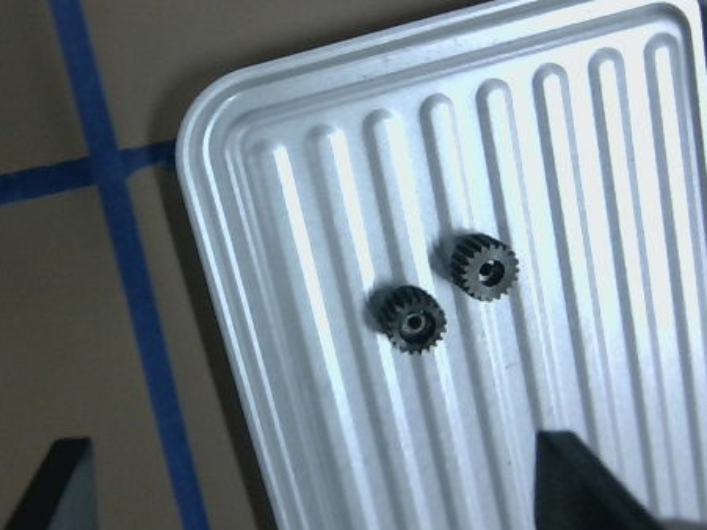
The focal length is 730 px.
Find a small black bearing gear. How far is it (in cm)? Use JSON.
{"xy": [483, 262], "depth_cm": 25.2}
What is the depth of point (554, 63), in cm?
25.1
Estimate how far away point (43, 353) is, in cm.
25.9
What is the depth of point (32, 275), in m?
0.253
